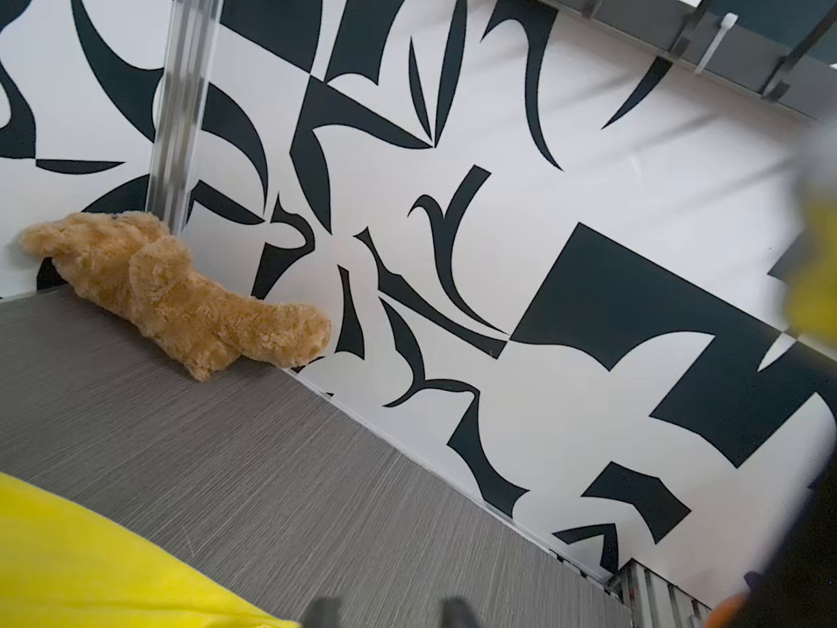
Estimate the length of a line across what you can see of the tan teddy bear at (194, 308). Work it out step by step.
True size ≈ 29.7 cm
Edge pixels: (43, 223), (296, 365)
Size in pixels = √((296 - 43)² + (365 - 223)²) = 290 px
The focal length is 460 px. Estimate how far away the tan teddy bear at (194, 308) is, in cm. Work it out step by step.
Depth = focal length · true size / size in pixels = 460 · 29.7 / 290 = 47.1 cm
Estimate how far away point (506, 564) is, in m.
0.480
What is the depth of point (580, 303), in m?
0.481
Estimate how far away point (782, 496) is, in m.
0.475
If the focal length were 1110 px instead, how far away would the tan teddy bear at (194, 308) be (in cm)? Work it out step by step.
Depth = focal length · true size / size in pixels = 1110 · 29.7 / 290 = 113.7 cm
